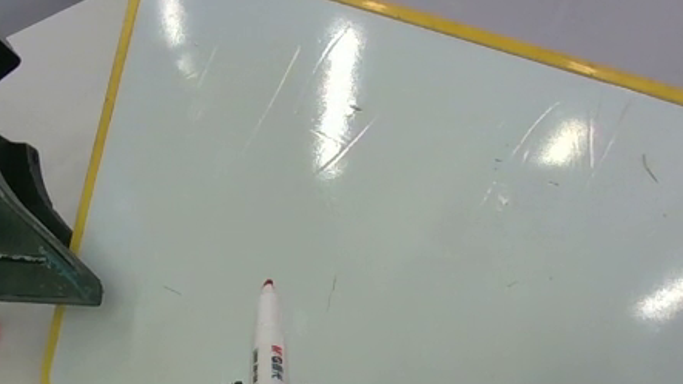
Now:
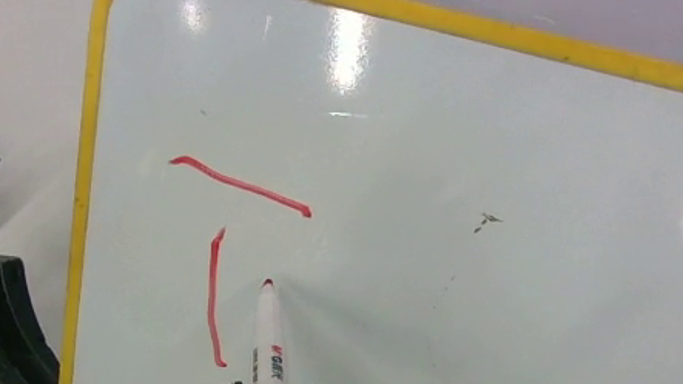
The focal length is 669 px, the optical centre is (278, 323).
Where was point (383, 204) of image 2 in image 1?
[303, 101]
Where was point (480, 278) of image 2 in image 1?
[358, 143]
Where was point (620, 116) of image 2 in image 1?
[430, 45]
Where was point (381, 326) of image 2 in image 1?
[300, 179]
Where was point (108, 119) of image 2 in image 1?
[136, 55]
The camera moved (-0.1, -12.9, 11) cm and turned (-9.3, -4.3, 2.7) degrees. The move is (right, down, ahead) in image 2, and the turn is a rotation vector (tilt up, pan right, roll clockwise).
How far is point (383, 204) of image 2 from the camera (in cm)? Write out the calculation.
Match in image 1: (303, 101)
Lens distortion: small
Corrected for the turn = (303, 101) rotated by (9.3, 4.3, -2.7) degrees = (343, -31)
Shift in y = -31 - 204 = -235 px
Pixels from centre = -31 - 323 = -354 px
Depth = (focal length * move down - pixels from centre * move ahead) / shift = (669 * (-12.9) - (-354) * 11) / (-235) = (-8630.1 - (-3894)) / (-235) = -4736.1 / (-235) = 20.2 cm
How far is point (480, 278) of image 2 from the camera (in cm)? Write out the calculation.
Match in image 1: (358, 143)
Lens distortion: small
Corrected for the turn = (358, 143) rotated by (9.3, 4.3, -2.7) degrees = (404, 12)
Shift in y = 12 - 278 = -266 px
Pixels from centre = 12 - 323 = -311 px
Depth = (focal length * move down - pixels from centre * move ahead) / shift = (669 * (-12.9) - (-311) * 11) / (-266) = (-8630.1 - (-3421)) / (-266) = -5209.1 / (-266) = 19.6 cm
